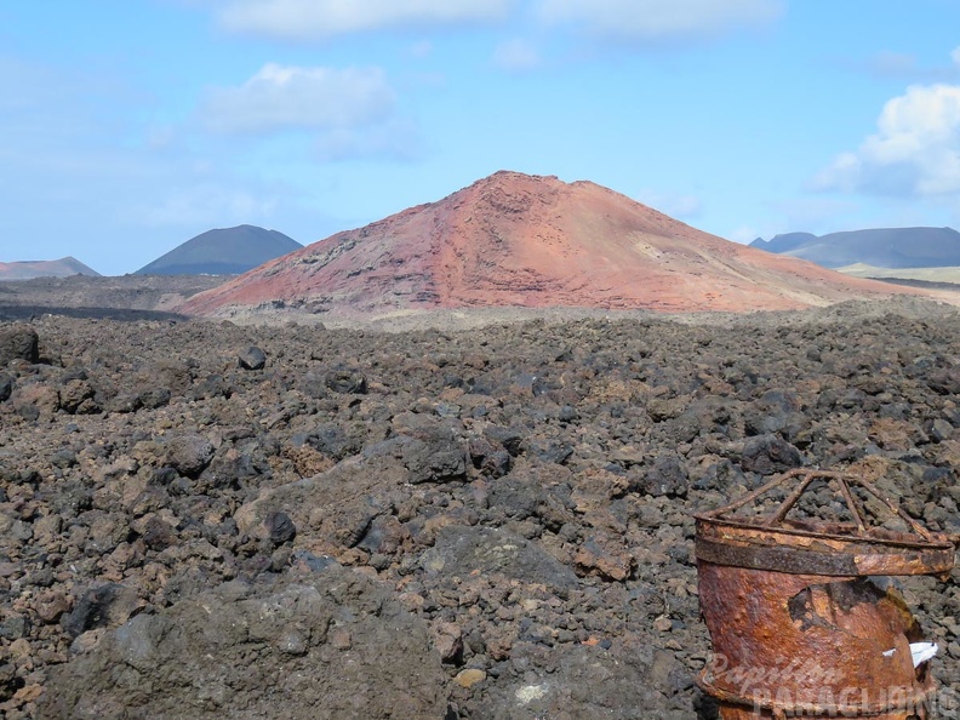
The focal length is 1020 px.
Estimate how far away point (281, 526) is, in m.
5.840
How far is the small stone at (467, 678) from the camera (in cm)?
455.5
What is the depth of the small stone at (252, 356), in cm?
1050.0
